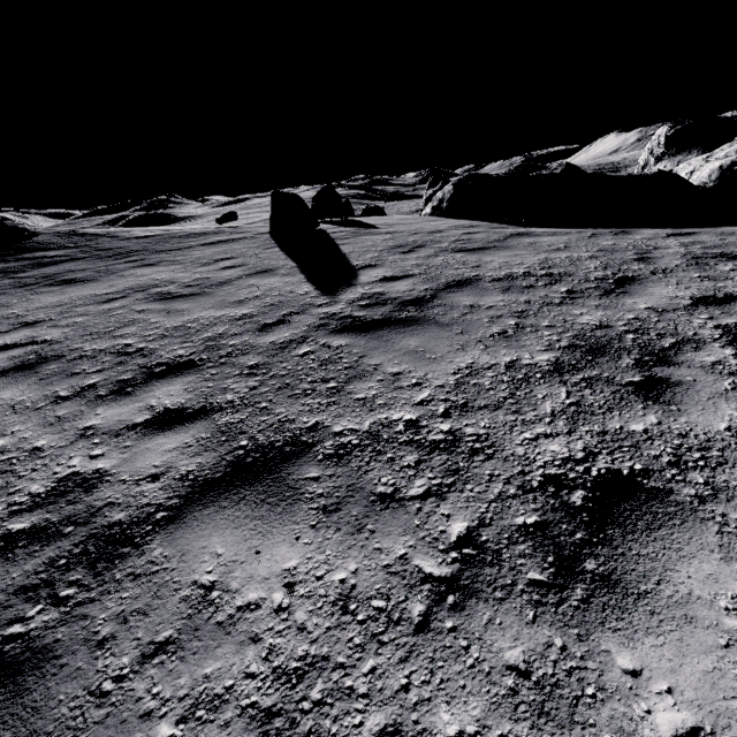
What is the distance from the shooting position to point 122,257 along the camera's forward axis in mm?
11016

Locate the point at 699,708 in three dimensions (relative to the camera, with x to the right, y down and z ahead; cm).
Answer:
(113, 116, 126)

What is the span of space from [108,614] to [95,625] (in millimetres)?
61

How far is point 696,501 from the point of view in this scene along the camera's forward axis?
6.40 ft

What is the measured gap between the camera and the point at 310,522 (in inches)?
83.0

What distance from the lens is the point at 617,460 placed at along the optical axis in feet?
7.41

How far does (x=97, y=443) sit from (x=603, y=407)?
13.1 feet

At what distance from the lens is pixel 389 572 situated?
1795 millimetres

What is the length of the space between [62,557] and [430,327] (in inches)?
144

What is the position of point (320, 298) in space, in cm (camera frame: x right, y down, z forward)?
(-73, -107, 565)

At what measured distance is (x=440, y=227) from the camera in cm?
1085

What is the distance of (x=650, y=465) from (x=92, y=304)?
27.5 ft

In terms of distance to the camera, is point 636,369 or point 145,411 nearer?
point 636,369

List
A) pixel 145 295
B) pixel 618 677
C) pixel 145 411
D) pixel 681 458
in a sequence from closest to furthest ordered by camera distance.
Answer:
pixel 618 677 → pixel 681 458 → pixel 145 411 → pixel 145 295

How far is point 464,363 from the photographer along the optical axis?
11.6ft

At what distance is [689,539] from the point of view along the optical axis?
69.9 inches

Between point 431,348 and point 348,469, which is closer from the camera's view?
point 348,469

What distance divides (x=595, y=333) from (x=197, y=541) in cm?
393

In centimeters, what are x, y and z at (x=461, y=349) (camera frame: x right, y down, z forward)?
(95, -19, 378)

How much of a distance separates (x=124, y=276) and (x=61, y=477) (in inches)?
292

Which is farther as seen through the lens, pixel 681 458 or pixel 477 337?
pixel 477 337

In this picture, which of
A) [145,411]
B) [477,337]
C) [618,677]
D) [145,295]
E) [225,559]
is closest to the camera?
[618,677]

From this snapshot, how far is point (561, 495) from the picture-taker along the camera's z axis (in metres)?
2.08
